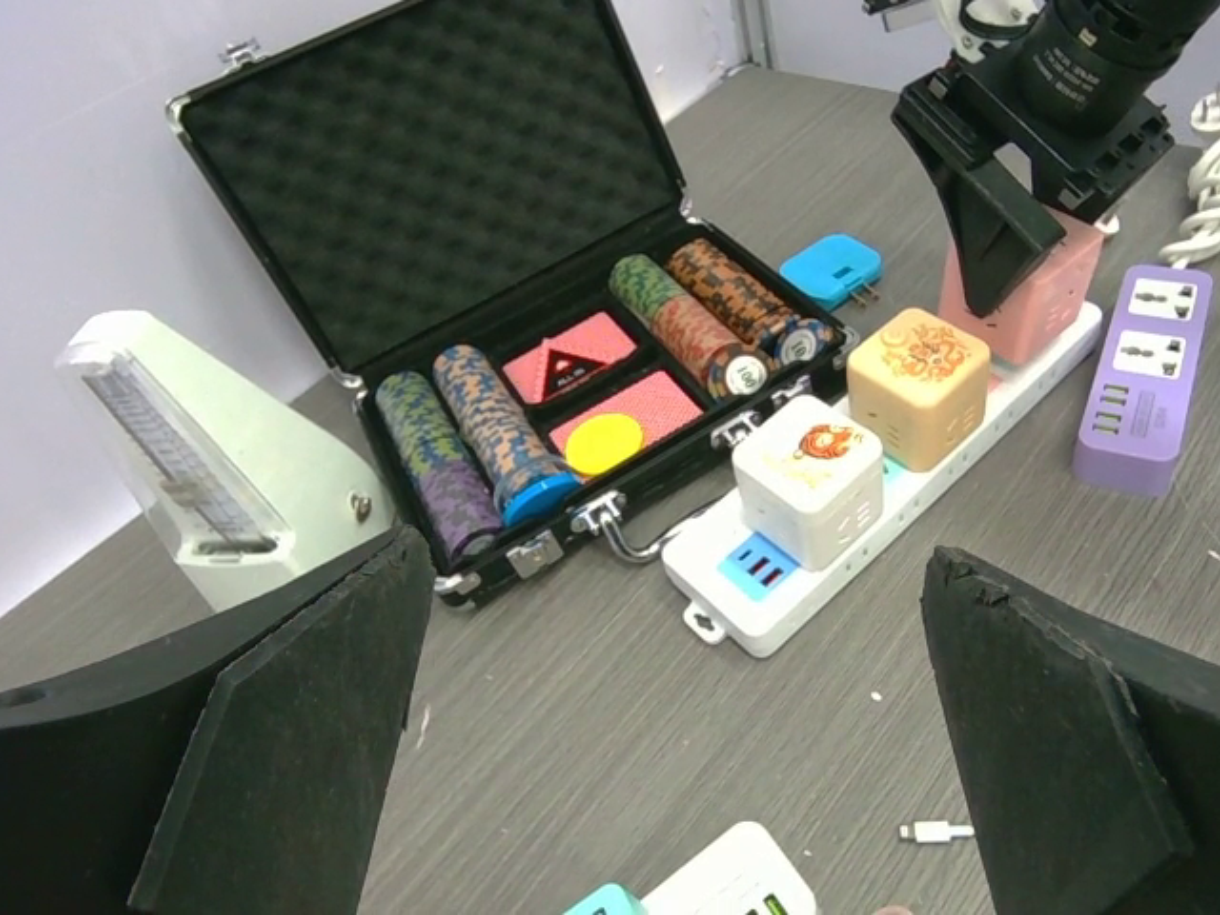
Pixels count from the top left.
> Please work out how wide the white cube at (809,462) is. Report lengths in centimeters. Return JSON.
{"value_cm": 7.8}
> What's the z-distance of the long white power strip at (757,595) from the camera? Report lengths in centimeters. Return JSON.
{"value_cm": 42.2}
